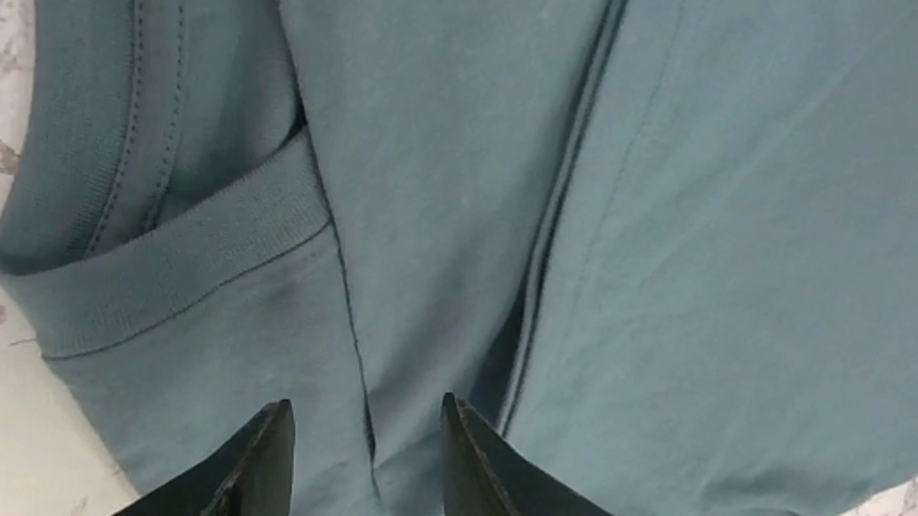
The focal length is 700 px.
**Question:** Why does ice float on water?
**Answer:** Ice floats because it is less dense than liquid water.

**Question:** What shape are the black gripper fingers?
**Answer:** Narrow and tapering towards the tips

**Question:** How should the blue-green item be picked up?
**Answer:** Pinch a fold or edge gently and lift it slowly so it doesn't snag or stretch.

**Question:** State the distance between the gripper fingertips and the ribbed collar at (87, 82). In mm, please. Answer in a sentence.
**Answer:** The Euclidean distance from the gripper fingertips to the ribbed collar at (87, 82) is 88 millimeters.

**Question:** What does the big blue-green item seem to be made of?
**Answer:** It seems to be made of soft knit fabric.

